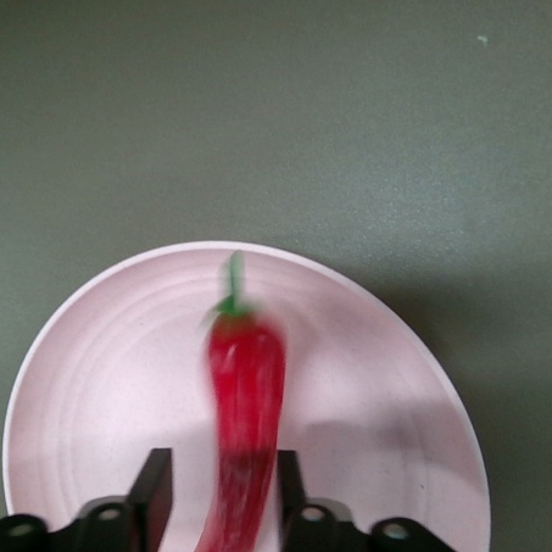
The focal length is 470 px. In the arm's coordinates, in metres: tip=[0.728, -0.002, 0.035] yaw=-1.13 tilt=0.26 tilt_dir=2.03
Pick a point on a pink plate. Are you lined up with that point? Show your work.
Pink plate: at (102, 379)
Going straight down, the gripper lands at: (232, 461)
Gap right in the picture ~ -0.063 m
Gap up in the picture ~ 0.023 m
Picture right, in the arm's axes = (cos(yaw), sin(yaw)) = (cos(-1.13), sin(-1.13)) = (0.427, -0.904)
Picture up, in the arm's axes = (-sin(yaw), cos(yaw)) = (0.904, 0.427)
Move = gap right * picture right + gap up * picture up = -0.063 * (0.427, -0.904) + 0.023 * (0.904, 0.427) = (-0.006, 0.067) m
Target = tip + move = (0.728, -0.002) + (-0.006, 0.067) = (0.722, 0.065) m
Distance to move = sqrt((-0.006)**2 + 0.067**2) = 0.067 m
Lined up (within 0.02 m)? 0.067 >= 0.02, so no
